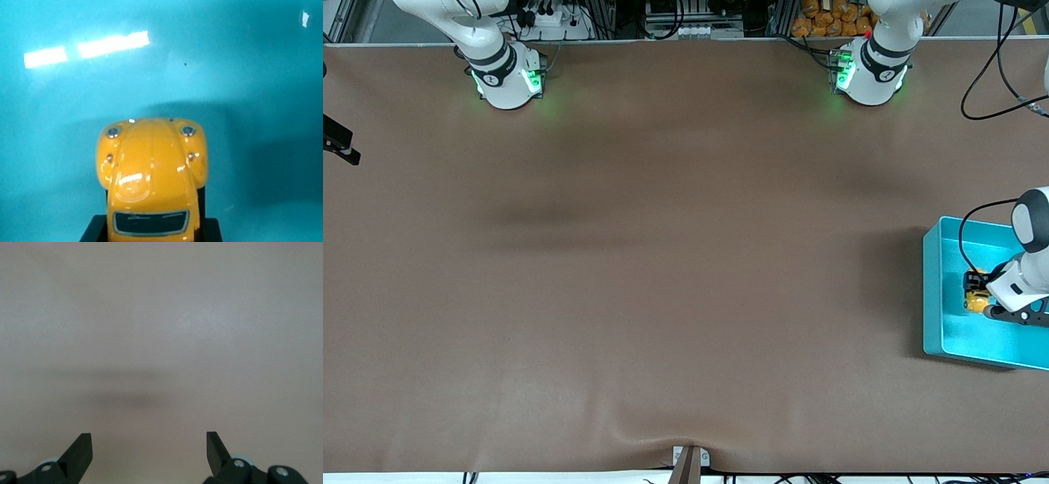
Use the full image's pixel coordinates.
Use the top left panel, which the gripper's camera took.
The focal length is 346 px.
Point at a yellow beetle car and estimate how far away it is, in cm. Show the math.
Location: (150, 208)
Edge pixels: (107, 223), (202, 223)
Apparent size = 202 - 107 = 95 px
Real size ~ 3.8 cm
Depth = focal length * real size / apparent size = 346 * 3.8 / 95 = 13.8 cm
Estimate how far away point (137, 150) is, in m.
0.144
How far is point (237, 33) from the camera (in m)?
0.187
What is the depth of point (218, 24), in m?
0.186
